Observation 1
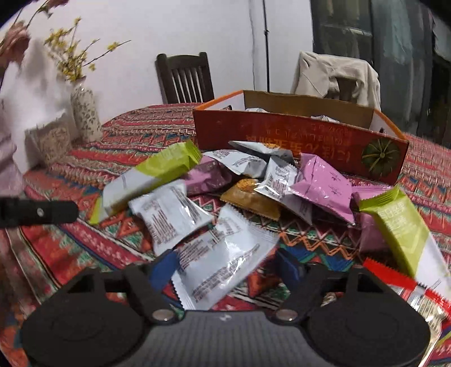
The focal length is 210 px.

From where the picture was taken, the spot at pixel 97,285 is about 7 cm away.
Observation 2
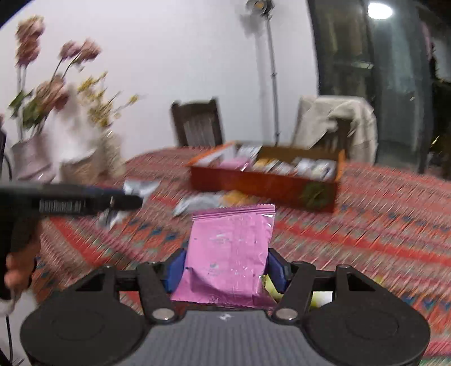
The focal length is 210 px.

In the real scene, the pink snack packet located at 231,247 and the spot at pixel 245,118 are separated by 164 cm, point to point.
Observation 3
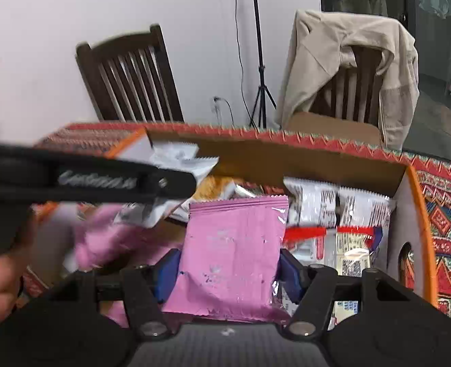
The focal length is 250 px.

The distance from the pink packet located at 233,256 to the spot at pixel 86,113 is 79 cm.
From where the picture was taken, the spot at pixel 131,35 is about 76 cm away.
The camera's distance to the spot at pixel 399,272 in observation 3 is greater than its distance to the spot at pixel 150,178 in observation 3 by 5 cm.
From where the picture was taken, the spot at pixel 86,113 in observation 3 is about 71 cm away.
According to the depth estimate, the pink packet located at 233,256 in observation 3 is 12 cm from the camera.
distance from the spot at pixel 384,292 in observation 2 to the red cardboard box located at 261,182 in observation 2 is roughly 34 cm
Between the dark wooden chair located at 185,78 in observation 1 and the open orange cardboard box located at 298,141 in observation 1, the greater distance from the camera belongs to the dark wooden chair.
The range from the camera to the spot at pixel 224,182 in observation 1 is 24 cm.
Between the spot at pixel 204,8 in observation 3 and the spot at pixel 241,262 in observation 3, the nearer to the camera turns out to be the spot at pixel 241,262 in observation 3.
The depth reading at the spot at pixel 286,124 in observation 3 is 103 cm.
